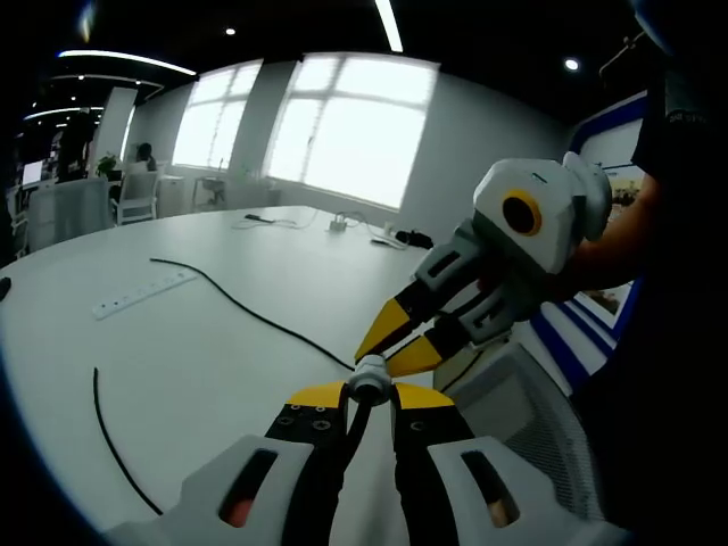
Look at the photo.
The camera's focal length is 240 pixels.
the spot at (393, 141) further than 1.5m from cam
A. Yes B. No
A.
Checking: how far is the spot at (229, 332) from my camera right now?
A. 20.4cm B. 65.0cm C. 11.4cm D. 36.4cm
D.
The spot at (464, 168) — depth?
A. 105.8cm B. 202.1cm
B.
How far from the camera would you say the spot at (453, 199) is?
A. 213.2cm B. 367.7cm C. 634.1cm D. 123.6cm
A.
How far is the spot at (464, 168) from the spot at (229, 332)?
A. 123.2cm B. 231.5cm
B.
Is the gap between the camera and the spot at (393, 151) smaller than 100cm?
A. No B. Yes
A.
